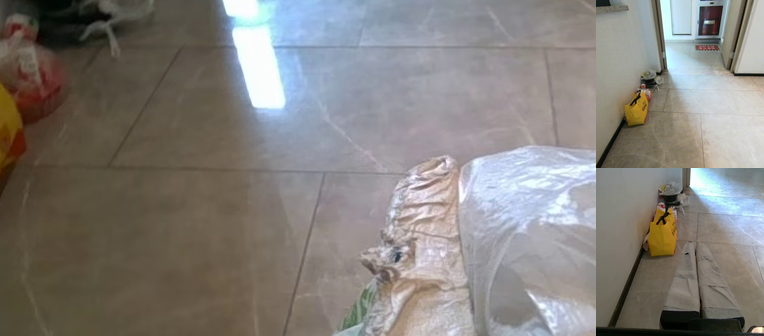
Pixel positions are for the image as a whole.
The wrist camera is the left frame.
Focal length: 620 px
Using depth, how far is the surface at (65, 43) from the surface at (419, 3) (inches)? Tell me briefly.
They're about 32.8 inches apart.

Checking: how far is the surface at (176, 85) from my camera right now (inches)? Tell me briefly.
It's about 54.7 inches away.

Which is farther away in this picture, the surface at (273, 156) or the surface at (419, 3)? Tell me briefly.
The surface at (419, 3) is the farther one.

